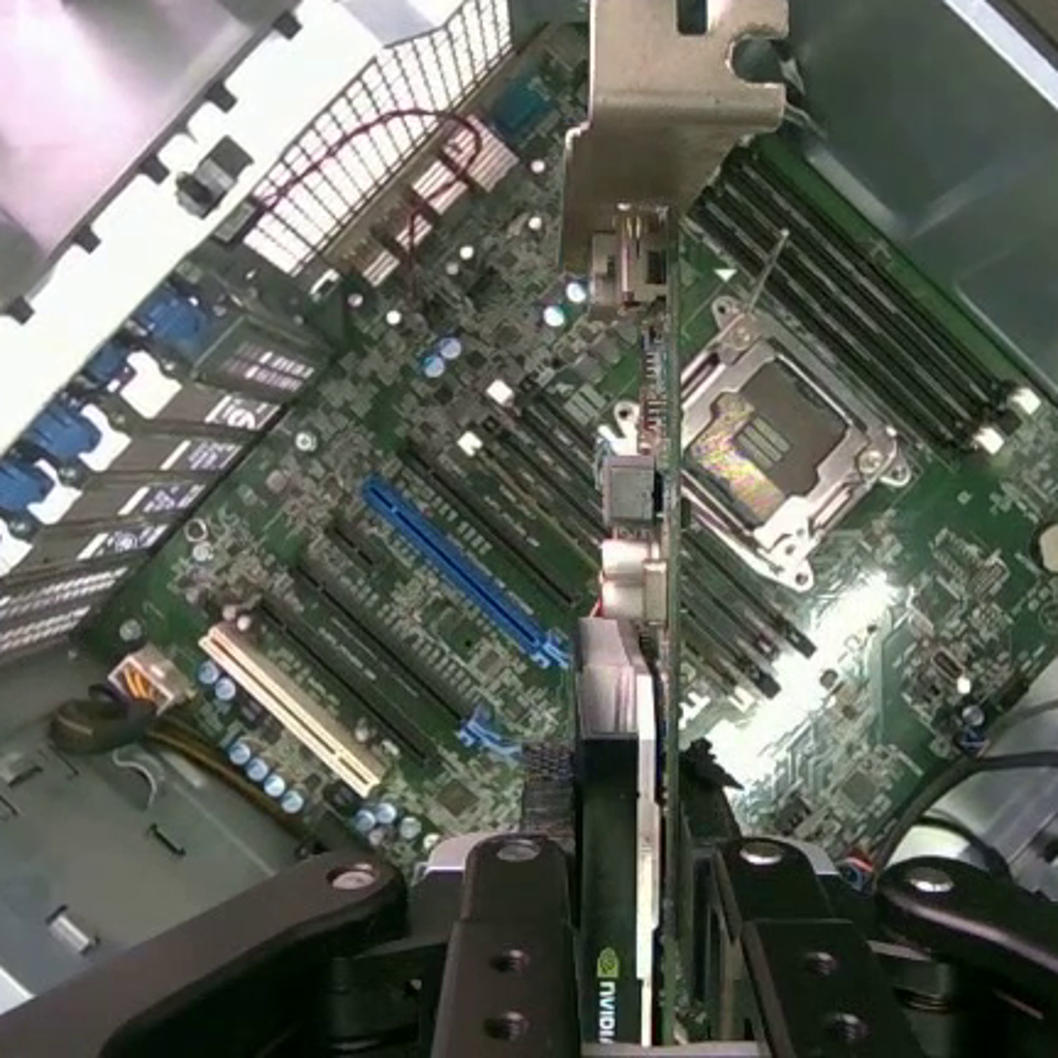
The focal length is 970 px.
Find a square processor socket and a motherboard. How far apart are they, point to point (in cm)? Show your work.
Square processor socket: at (787, 446), depth ≈ 37.2 cm
Motherboard: at (907, 530), depth ≈ 37.4 cm
Gap in the image plane ≈ 5.7 cm
Depth gap = 37.4 − 37.2 = 0.2 cm
Distance = √(gap in the image plane² + depth gap²) = √(5.7² + 0.2²) = 5.7 cm
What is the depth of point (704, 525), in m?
0.372
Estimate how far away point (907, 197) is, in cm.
34.1
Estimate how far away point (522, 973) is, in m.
0.083
